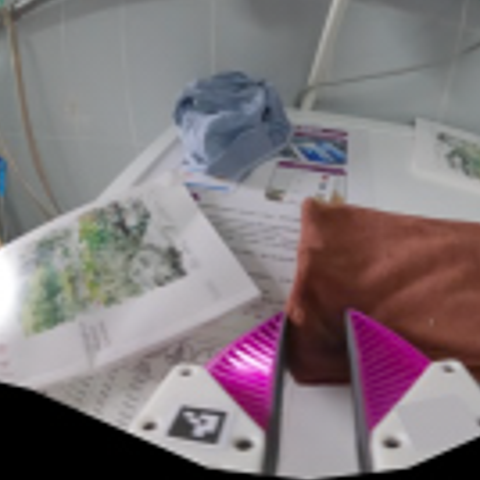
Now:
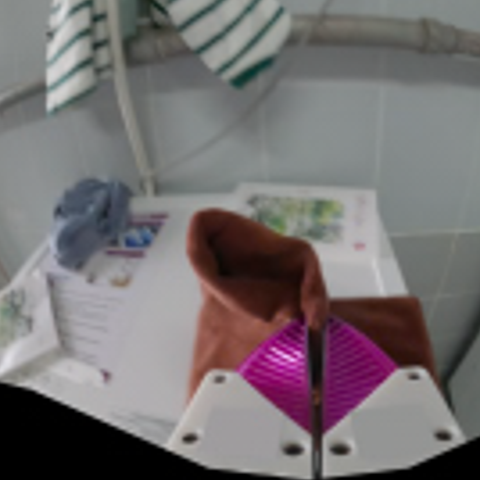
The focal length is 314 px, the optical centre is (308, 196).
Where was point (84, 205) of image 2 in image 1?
[234, 102]
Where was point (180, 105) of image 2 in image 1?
[373, 20]
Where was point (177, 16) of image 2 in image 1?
out of view
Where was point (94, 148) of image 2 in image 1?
[236, 43]
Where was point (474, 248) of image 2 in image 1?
out of view
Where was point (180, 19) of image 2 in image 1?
out of view
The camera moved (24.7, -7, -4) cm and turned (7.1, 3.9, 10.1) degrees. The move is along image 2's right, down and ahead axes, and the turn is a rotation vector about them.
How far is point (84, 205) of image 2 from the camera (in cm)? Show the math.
Same point in image 1: (234, 102)
Lens distortion: too large to triangulate
Estimated depth ≈ 44.0 cm
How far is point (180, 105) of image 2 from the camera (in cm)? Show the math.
Same point in image 1: (373, 20)
Lens distortion: too large to triangulate
Estimated depth ≈ 49.7 cm
